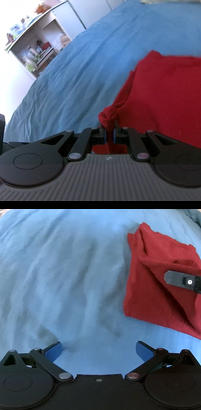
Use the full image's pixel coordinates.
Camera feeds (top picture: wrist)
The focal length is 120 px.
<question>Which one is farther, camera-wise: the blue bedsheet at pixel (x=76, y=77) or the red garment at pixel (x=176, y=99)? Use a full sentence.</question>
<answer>Between the blue bedsheet at pixel (x=76, y=77) and the red garment at pixel (x=176, y=99), the greater distance from the camera belongs to the blue bedsheet.</answer>
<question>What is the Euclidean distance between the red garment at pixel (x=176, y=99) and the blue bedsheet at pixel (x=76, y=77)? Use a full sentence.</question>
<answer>From the red garment at pixel (x=176, y=99) to the blue bedsheet at pixel (x=76, y=77) it is 10 in.</answer>
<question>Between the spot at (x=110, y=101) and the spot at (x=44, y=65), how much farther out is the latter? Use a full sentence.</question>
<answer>Relative to the camera, the spot at (x=44, y=65) is deeper than the spot at (x=110, y=101) by 31 in.</answer>
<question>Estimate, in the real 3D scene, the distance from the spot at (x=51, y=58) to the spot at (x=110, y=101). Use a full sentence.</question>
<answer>The distance of the spot at (x=51, y=58) from the spot at (x=110, y=101) is about 40 in.</answer>
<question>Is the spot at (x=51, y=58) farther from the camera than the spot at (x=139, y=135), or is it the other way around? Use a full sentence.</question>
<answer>As for the spot at (x=51, y=58) and the spot at (x=139, y=135), the farther away is the spot at (x=51, y=58).</answer>
